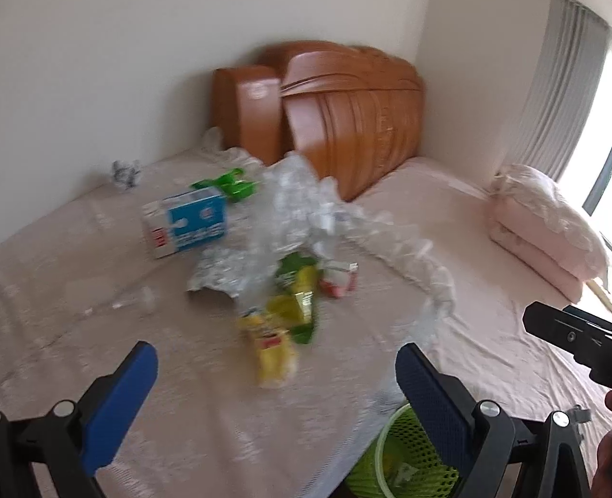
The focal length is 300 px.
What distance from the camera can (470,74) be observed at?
4.416 ft

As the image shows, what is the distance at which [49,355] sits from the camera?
21.9 centimetres

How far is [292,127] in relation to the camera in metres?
0.685

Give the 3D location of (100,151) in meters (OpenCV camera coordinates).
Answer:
(-0.387, -0.196, 0.446)

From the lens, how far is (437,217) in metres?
1.212

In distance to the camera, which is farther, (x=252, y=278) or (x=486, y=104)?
(x=486, y=104)

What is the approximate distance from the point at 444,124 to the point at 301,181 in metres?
1.733

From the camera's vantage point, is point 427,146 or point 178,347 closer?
point 178,347

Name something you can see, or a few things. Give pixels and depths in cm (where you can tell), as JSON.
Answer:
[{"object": "blue-white carton", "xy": [186, 224], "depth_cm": 35.3}, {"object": "green-yellow packet", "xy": [296, 301], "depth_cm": 31.5}, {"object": "lace-covered table", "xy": [210, 435]}, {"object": "yellow wrapper", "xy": [272, 348], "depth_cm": 26.1}, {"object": "small clear bottle", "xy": [123, 301]}, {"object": "green basket", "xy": [401, 463], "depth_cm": 59.9}]

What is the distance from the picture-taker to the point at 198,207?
0.352m

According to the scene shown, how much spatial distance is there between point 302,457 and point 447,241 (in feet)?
3.531

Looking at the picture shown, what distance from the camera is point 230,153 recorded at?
0.594 metres

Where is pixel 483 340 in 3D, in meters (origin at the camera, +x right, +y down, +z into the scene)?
(0.551, 0.266, 0.752)

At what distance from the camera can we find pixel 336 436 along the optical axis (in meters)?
0.236

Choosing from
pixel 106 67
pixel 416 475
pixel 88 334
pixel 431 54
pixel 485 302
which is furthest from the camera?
pixel 431 54

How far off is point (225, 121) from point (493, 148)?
1.665 m

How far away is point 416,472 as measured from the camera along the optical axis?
59.3cm

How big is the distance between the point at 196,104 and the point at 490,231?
1301 millimetres
